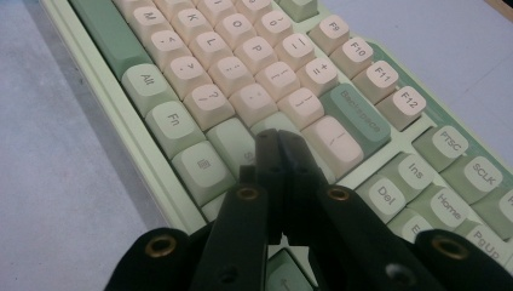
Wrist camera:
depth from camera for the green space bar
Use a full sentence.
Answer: The green space bar has a depth from the camera of 12.0 cm.
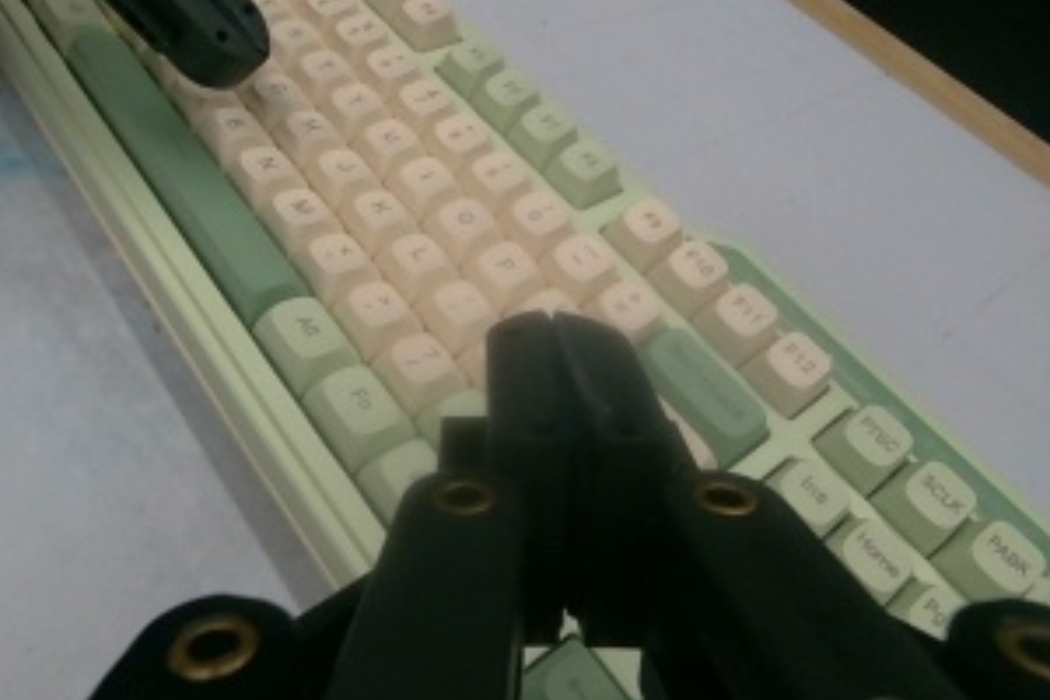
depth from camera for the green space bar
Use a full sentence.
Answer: The green space bar has a depth from the camera of 18.7 cm.
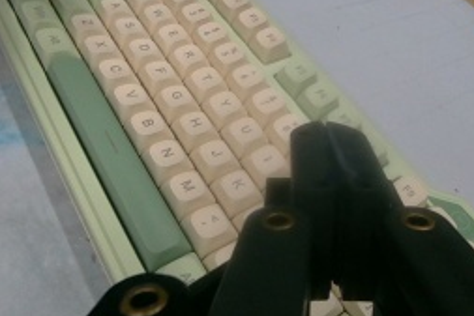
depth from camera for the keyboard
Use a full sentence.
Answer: The keyboard has a depth from the camera of 20.4 cm.
